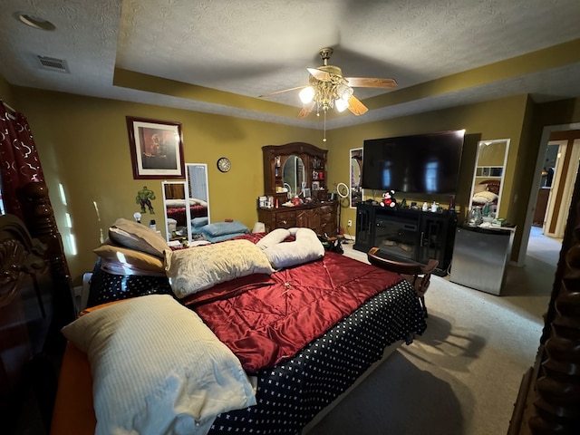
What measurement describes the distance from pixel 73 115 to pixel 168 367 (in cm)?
333

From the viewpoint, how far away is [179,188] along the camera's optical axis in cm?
353

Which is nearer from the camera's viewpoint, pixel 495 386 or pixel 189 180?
pixel 495 386

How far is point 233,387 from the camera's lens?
91 centimetres

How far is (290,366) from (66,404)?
82 centimetres

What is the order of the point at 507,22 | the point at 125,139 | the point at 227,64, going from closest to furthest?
the point at 507,22 < the point at 227,64 < the point at 125,139

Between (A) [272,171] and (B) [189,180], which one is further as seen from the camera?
(A) [272,171]

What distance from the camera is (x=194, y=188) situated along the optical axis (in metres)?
3.65

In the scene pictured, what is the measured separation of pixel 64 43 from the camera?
1732 millimetres

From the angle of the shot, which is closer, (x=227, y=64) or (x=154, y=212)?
(x=227, y=64)

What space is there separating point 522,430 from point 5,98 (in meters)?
3.99

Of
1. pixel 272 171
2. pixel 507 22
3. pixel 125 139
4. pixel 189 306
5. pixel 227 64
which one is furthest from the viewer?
pixel 272 171

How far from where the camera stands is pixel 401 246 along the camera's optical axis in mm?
4062

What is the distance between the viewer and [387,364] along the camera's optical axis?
1911 mm

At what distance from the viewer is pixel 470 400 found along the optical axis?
161 cm

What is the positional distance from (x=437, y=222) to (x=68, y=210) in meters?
4.90

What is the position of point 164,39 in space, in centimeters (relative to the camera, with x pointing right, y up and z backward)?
(-112, 158, -209)

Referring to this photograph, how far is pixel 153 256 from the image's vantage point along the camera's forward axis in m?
1.74

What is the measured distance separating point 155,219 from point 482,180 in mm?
4694

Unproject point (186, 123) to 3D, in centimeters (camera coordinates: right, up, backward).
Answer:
(-153, 138, -347)

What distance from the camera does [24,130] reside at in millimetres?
2072

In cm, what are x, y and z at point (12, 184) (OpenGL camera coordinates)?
(-207, 25, -175)

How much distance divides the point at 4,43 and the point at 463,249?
4.86 m
